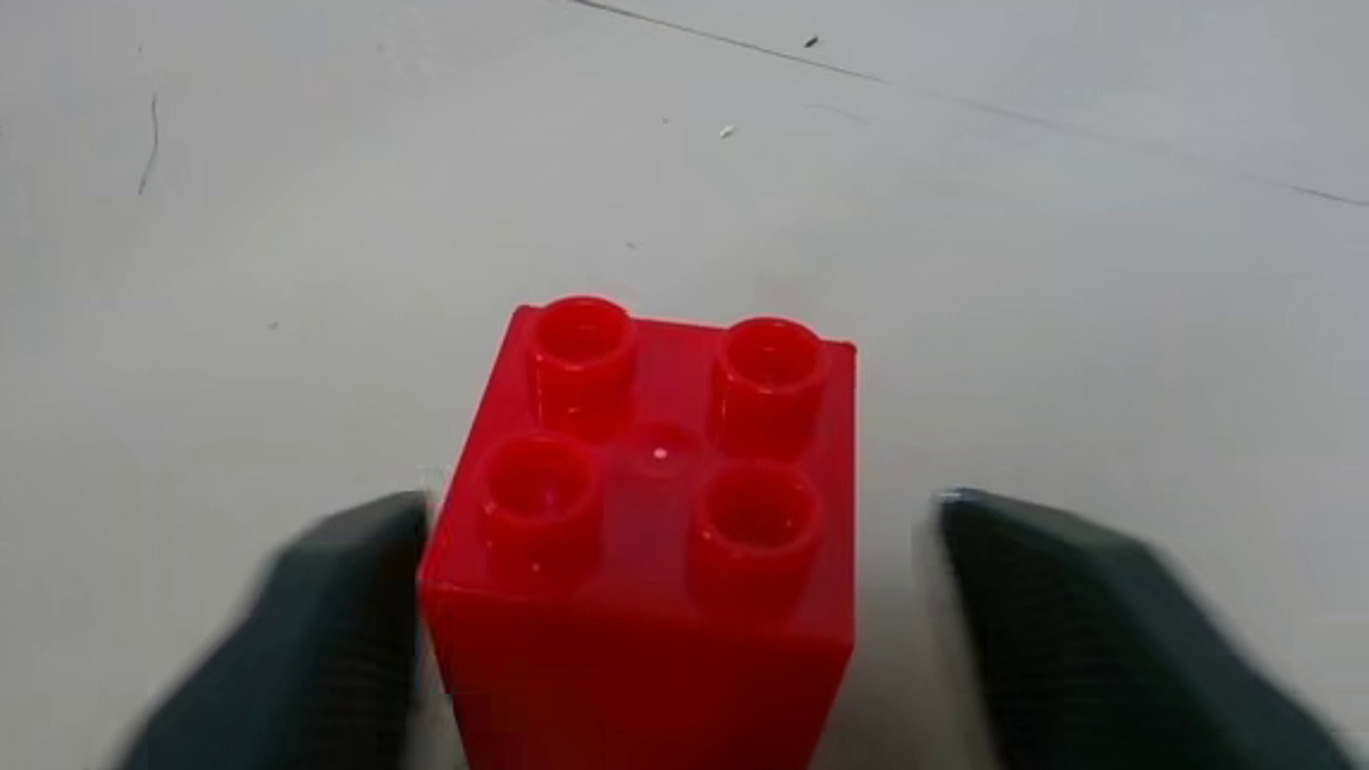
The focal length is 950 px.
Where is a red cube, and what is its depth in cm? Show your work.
Location: (640, 568)
Endpoints: (434, 528), (852, 588)
Size in the image = sqrt((852 - 434)^2 + (588 - 528)^2) = 422 px
Physical size: about 3.2 cm
Depth = focal length * physical size / size in the image = 950 * 3.2 / 422 = 7.2 cm
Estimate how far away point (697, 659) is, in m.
0.070
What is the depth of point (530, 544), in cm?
6.9
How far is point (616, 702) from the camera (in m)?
0.076
